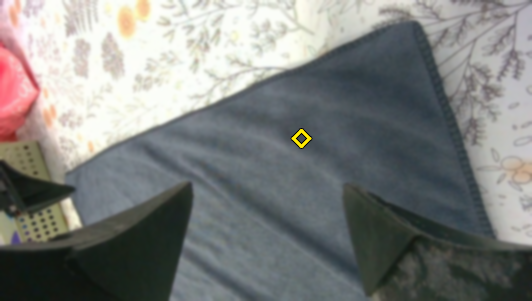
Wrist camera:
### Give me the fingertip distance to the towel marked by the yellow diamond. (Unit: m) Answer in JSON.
{"answer_m": 0.097}

